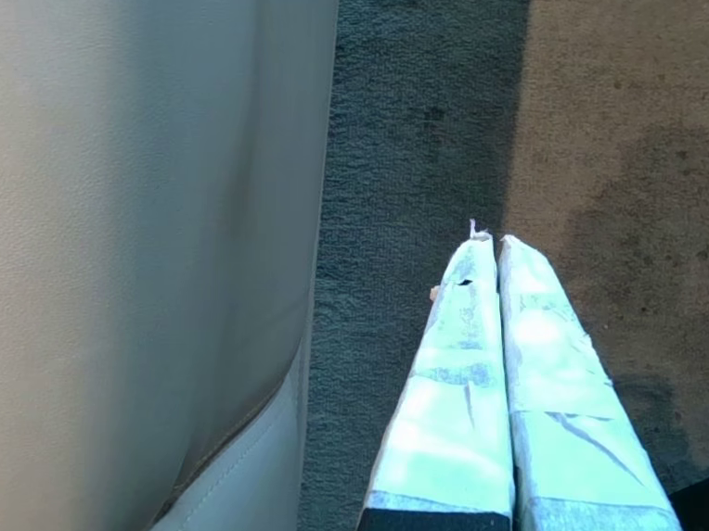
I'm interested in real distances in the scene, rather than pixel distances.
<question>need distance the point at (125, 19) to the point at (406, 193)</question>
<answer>They're about 0.408 m apart.</answer>
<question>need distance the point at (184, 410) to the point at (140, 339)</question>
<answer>They're about 0.038 m apart.</answer>
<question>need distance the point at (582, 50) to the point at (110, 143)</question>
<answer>They're about 0.458 m apart.</answer>
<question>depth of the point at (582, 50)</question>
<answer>Looks like 0.487 m.</answer>
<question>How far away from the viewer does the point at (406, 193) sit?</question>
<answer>That's 0.525 m.</answer>
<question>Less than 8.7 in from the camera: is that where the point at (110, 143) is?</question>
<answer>Yep.</answer>
